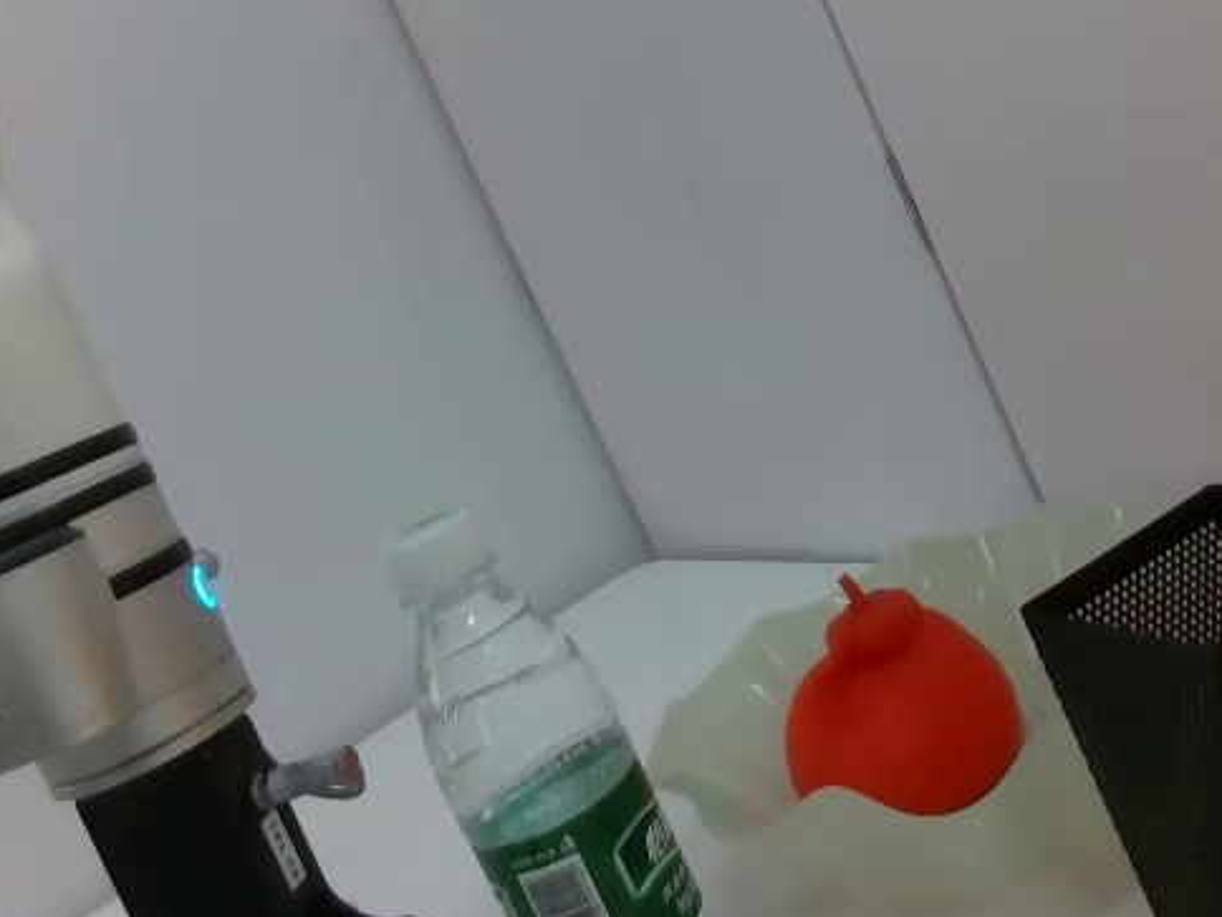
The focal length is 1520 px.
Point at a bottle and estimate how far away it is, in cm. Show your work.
Pixel: (544, 771)
Opposite edges: (442, 787), (611, 702)
Size in the image = √((611 − 442)² + (787 − 702)²) = 189 px
Real size ≈ 5.8 cm
Depth = focal length × real size / size in the image = 1520 × 5.8 / 189 = 46.6 cm
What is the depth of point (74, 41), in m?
0.901
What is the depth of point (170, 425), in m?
0.911
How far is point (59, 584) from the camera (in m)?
0.386
